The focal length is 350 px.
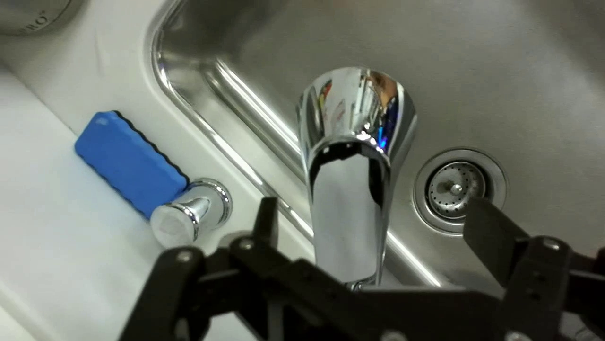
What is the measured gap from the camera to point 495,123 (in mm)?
430

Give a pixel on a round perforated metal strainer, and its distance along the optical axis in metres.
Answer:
(456,189), 0.457 metres

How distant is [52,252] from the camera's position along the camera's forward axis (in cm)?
26.8

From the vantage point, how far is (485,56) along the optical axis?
0.414 m

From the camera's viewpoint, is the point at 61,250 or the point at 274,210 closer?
the point at 274,210

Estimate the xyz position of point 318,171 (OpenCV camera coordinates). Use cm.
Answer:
(0.6, 0.0, 15.0)

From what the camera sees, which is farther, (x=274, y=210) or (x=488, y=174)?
(x=488, y=174)

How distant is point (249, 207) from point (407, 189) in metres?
0.232

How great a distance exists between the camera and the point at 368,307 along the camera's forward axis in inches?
3.05

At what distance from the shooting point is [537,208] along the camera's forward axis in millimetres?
444

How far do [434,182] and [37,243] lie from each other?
425 millimetres

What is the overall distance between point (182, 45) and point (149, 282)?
350mm

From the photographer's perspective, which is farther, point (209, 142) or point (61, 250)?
point (209, 142)

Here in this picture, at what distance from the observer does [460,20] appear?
0.410m

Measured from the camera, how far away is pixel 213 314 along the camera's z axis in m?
0.116

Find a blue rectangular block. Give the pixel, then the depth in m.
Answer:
(132, 163), 0.327 m

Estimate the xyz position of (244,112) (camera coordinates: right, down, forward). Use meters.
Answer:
(-0.075, -0.073, 0.427)

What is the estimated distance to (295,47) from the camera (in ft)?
1.475

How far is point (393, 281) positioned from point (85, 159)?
15.08 inches
